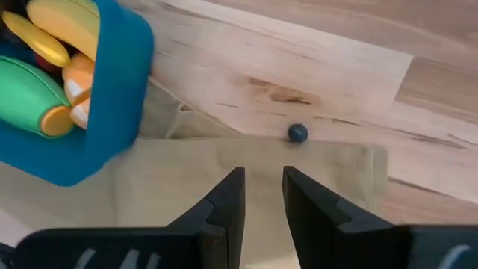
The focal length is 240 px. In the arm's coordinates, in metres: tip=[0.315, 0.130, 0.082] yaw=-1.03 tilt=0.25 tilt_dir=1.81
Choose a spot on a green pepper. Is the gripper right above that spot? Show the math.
Green pepper: at (26, 98)
Where the gripper would land: (284, 127)
Error right in the picture ≈ -0.187 m
Error up in the picture ≈ 0.024 m
Picture right, in the arm's axes = (cos(yaw), sin(yaw)) = (cos(-1.03), sin(-1.03)) = (0.515, -0.857)
Picture up, in the arm's axes = (-sin(yaw), cos(yaw)) = (0.857, 0.515)
Move = error right × picture right + error up × picture up = -0.187 × (0.515, -0.857) + 0.024 × (0.857, 0.515) = (-0.076, 0.173) m
Goal = tip + move = (0.315, 0.130) + (-0.076, 0.173) = (0.239, 0.303) m
Distance to move = √((-0.076)² + 0.173²) = 0.189 m
Lined up (within 0.02 m)? 0.189 ≥ 0.02, so no
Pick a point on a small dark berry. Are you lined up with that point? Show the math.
Small dark berry: at (298, 133)
Where the gripper would land: (284, 127)
Error right in the picture ≈ 0.011 m
Error up in the picture ≈ -0.001 m
Picture right, in the arm's axes = (cos(yaw), sin(yaw)) = (cos(-1.03), sin(-1.03)) = (0.515, -0.857)
Picture up, in the arm's axes = (-sin(yaw), cos(yaw)) = (0.857, 0.515)
Move = error right × picture right + error up × picture up = 0.011 × (0.515, -0.857) + (-0.001) × (0.857, 0.515) = (0.005, -0.010) m
Goal = tip + move = (0.315, 0.130) + (0.005, -0.010) = (0.320, 0.120) m
Distance to move = √(0.005² + (-0.010)²) = 0.011 m
Lined up (within 0.02 m)? 0.011 < 0.02, so yes
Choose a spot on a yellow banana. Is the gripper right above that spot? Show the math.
Yellow banana: at (63, 23)
Where the gripper would land: (284, 127)
Error right in the picture ≈ -0.153 m
Error up in the picture ≈ 0.076 m
Picture right, in the arm's axes = (cos(yaw), sin(yaw)) = (cos(-1.03), sin(-1.03)) = (0.515, -0.857)
Picture up, in the arm's axes = (-sin(yaw), cos(yaw)) = (0.857, 0.515)
Move = error right × picture right + error up × picture up = -0.153 × (0.515, -0.857) + 0.076 × (0.857, 0.515) = (-0.014, 0.170) m
Goal = tip + move = (0.315, 0.130) + (-0.014, 0.170) = (0.301, 0.300) m
Distance to move = √((-0.014)² + 0.170²) = 0.171 m
Lined up (within 0.02 m)? 0.171 ≥ 0.02, so no
